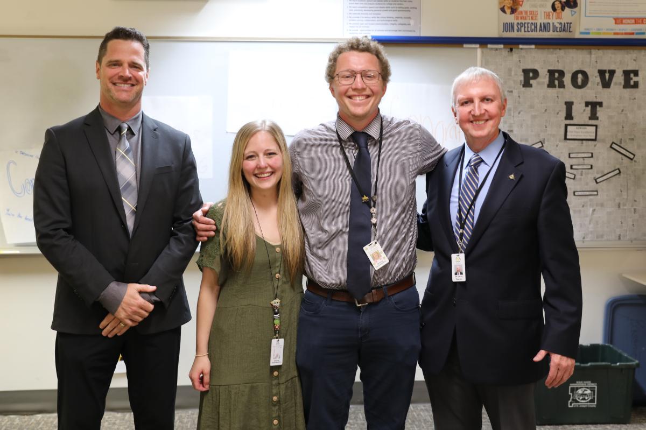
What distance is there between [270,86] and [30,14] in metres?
1.36

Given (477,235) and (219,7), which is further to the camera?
(219,7)

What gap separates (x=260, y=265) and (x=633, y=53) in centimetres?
261

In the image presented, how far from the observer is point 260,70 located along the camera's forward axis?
307 cm

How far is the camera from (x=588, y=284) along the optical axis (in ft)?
10.8

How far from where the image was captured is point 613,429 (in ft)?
9.77

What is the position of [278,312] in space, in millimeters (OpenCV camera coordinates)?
(-157, 342, 1907)

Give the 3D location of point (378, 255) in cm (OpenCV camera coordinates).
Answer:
(19, 14, 187)

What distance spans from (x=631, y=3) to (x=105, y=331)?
10.7ft

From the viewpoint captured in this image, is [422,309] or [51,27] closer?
[422,309]

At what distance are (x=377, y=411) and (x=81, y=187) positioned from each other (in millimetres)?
1306

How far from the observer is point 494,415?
1.90 meters

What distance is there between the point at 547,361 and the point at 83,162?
1.74 m

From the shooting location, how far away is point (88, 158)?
1.91 metres

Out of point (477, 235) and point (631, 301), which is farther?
point (631, 301)

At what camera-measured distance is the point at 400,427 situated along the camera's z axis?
6.35 ft

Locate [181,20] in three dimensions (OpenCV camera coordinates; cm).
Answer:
(-79, -108, 304)

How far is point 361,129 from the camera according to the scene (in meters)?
2.02

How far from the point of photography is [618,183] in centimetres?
319

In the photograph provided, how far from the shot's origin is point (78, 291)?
6.10ft

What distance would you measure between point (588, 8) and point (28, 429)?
395 cm
